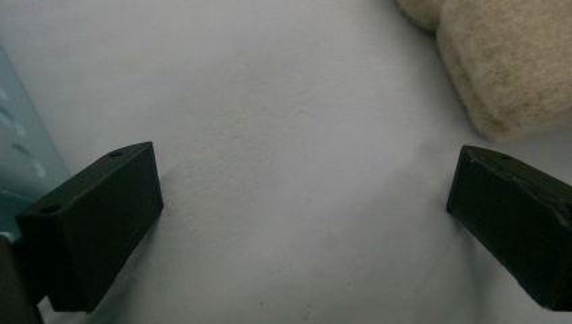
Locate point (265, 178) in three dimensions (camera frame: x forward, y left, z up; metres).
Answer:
(0.099, 0.007, -0.006)

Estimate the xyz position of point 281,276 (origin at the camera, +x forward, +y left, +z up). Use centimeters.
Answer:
(8.7, 0.1, -3.4)

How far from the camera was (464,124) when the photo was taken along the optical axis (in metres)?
0.110

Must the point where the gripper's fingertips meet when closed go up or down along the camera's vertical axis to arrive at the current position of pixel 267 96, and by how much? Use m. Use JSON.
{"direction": "up", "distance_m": 0.020}

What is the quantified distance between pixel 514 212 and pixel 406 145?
1.81 inches

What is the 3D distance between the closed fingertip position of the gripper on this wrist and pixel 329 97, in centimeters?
2.4

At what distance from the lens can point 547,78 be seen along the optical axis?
81 mm

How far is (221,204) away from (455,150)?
0.085m

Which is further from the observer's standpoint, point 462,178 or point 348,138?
point 348,138

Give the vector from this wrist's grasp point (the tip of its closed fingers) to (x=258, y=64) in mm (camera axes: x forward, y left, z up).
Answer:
(10, 16, 35)

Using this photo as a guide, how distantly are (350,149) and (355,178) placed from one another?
1.1cm

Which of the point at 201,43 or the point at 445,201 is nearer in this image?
the point at 445,201

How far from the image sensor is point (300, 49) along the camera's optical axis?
0.122 m

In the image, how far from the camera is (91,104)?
10.9 centimetres

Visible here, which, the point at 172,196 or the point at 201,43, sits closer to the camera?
the point at 172,196

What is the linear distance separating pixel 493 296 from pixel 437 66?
87 mm

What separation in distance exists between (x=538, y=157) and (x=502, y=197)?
0.059m

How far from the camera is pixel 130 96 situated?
0.110 m

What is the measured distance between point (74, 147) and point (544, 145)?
6.69 inches

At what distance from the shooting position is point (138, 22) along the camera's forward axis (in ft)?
0.411

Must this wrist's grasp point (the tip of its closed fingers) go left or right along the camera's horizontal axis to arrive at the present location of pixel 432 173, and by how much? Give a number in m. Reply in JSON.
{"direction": "right", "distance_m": 0.046}

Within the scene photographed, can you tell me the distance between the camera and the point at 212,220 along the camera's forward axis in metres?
0.093

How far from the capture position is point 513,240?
6.4 cm

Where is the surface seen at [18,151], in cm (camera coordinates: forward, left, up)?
(7.3, 6.7, 0.3)

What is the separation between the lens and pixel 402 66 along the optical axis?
4.74 inches
